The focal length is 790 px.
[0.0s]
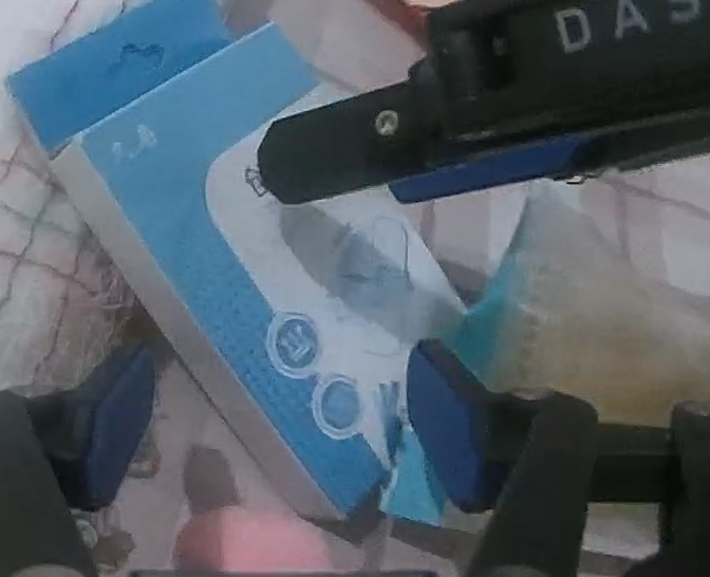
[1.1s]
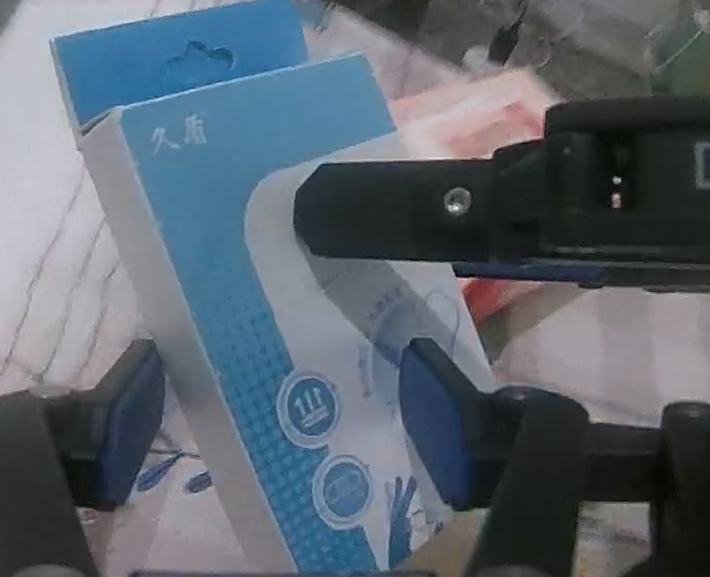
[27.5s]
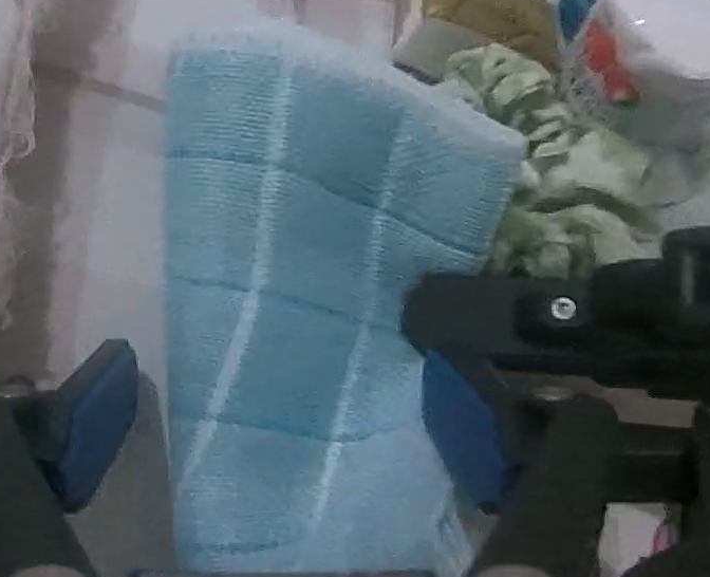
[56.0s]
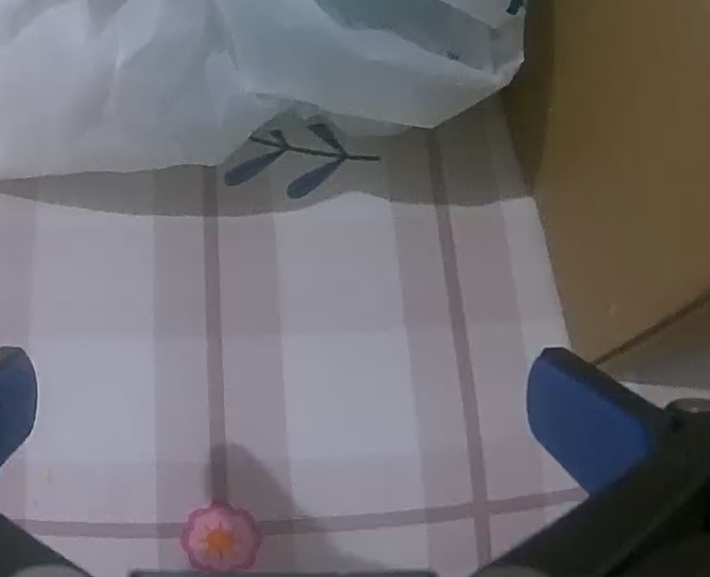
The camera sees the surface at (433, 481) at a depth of 0.222 m.
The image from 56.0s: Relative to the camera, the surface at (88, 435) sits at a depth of 0.211 m.
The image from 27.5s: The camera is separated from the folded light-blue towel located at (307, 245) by 0.161 m.
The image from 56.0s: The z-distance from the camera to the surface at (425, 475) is 0.222 m.
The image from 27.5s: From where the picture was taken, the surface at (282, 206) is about 0.156 m away.
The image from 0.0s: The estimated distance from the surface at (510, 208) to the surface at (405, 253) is 0.082 m.
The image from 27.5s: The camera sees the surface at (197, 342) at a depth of 0.157 m.
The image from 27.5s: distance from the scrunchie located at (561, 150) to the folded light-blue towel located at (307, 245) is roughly 0.087 m
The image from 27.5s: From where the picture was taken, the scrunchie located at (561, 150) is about 0.209 m away.
